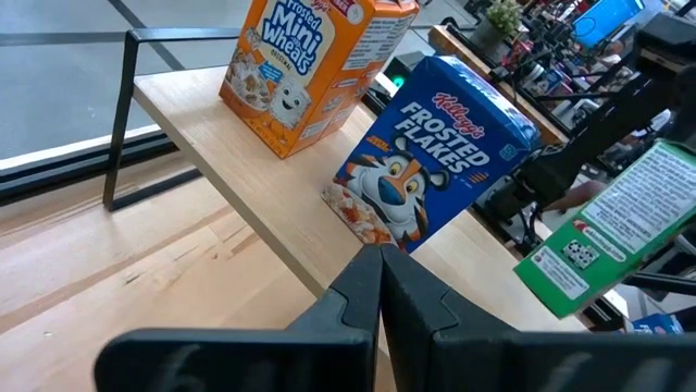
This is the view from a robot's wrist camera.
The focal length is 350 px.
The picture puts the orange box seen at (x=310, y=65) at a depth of 21.8 cm.
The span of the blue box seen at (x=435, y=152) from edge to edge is 7.3 cm.
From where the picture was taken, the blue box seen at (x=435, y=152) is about 19.8 cm away.
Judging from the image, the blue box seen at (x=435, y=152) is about 12.6 cm long.
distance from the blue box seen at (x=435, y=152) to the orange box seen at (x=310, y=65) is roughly 9.4 cm
